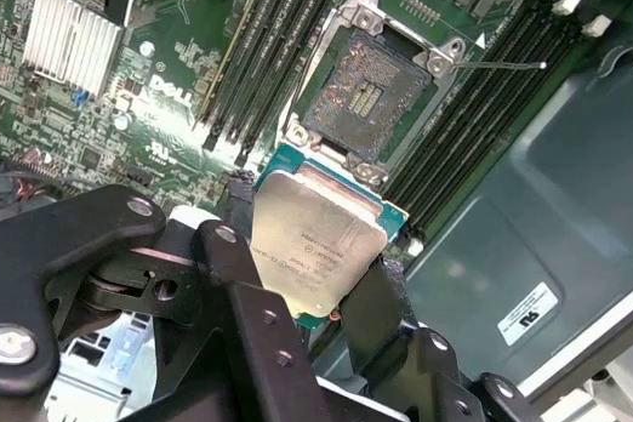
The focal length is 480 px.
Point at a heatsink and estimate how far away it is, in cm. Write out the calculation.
Pixel: (70, 43)
Endpoints: (30, 26), (112, 57)
Size in the image = √((112 − 30)² + (57 − 26)²) = 88 px
Actual size ≈ 4.5 cm
Depth = focal length × actual size / size in the image = 480 × 4.5 / 88 = 24.5 cm
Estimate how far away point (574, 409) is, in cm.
43.2
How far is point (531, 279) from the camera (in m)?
0.226
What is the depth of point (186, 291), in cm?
10.6
